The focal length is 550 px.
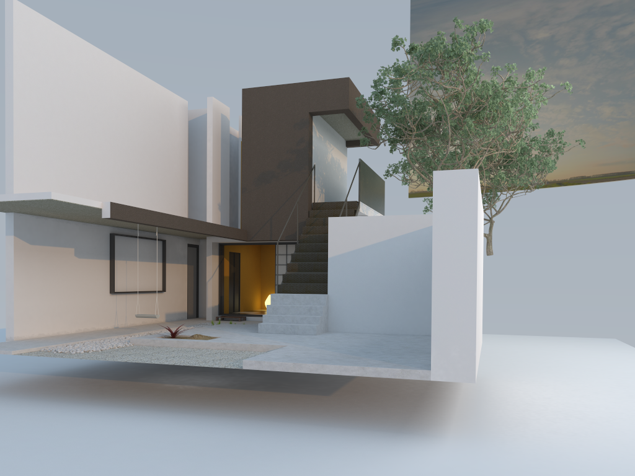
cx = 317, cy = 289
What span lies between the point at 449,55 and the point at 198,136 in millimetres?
8050

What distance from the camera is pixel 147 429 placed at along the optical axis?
21.0ft

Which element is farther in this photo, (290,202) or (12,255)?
(290,202)

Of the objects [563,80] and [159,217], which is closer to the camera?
[159,217]

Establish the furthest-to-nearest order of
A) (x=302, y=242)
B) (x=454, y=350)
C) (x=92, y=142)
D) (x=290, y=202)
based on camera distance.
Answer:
(x=290, y=202), (x=302, y=242), (x=92, y=142), (x=454, y=350)

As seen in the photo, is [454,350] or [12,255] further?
[12,255]

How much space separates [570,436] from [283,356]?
140 inches

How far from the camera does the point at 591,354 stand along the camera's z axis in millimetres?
13419

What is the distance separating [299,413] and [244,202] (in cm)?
753

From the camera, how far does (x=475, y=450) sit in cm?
569

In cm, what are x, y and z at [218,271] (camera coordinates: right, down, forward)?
(-263, -48, 1458)

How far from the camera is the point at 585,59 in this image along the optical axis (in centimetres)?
2082

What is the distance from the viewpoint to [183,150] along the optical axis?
1436cm

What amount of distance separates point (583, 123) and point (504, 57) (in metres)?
4.39

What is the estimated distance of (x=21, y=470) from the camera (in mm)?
5029

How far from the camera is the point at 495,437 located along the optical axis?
617 cm

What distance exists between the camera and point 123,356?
7.89 metres

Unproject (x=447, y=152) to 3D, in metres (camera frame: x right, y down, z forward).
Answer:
(2.59, -2.75, 10.94)

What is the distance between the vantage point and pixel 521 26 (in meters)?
22.2

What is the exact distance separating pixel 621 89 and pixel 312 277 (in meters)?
15.9

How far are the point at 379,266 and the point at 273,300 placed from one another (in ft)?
7.27

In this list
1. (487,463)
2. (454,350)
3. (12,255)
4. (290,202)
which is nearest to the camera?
(487,463)

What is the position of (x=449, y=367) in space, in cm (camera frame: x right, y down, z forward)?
(148, 87, 611)
